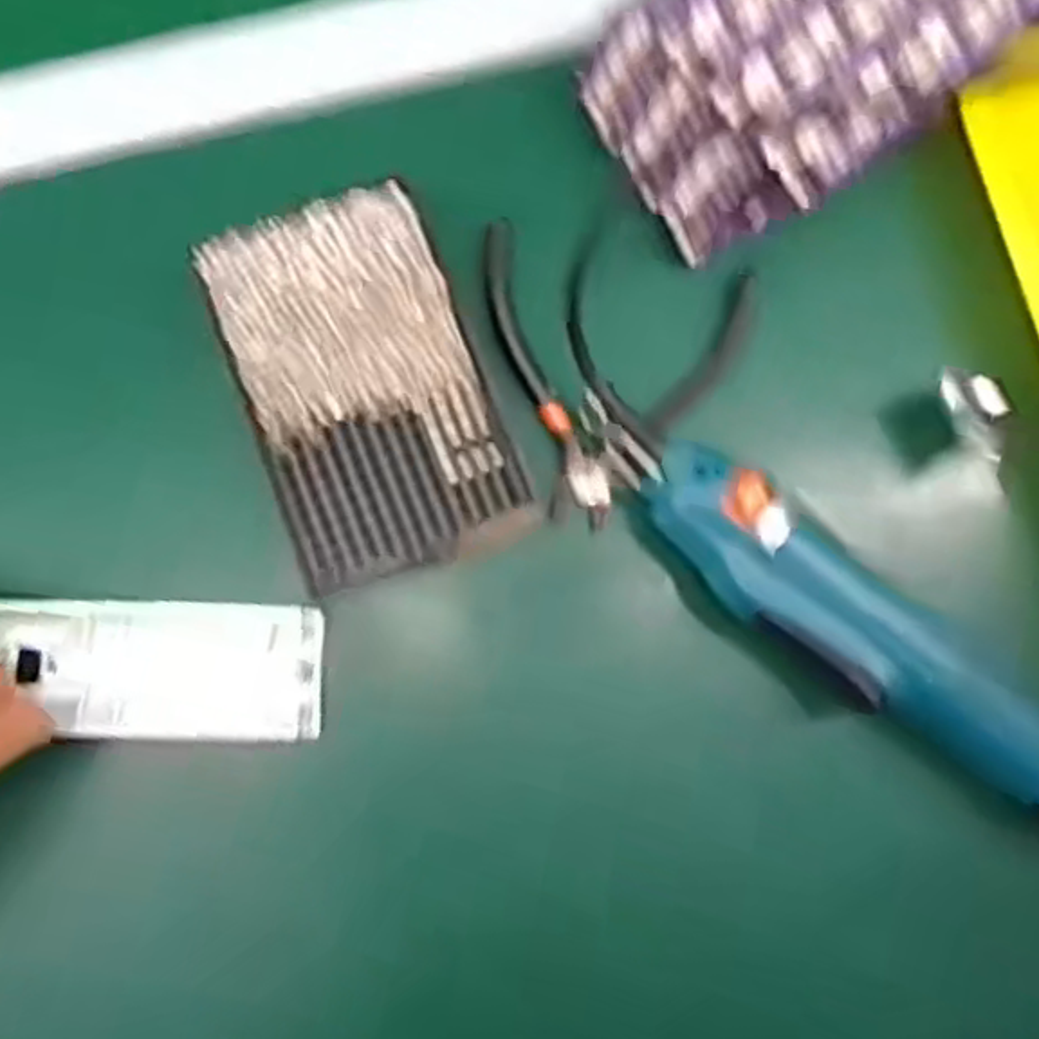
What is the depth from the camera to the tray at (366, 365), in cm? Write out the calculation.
Edge pixels: (303, 205), (430, 565)
True size parallel to the image plane ~ 14.0 cm
Size in the image = sqrt((430 - 303)**2 + (565 - 205)**2) = 382 px
Focal length ~ 1130 px
Depth = focal length * true size / size in the image = 1130 * 14.0 / 382 = 41.4 cm
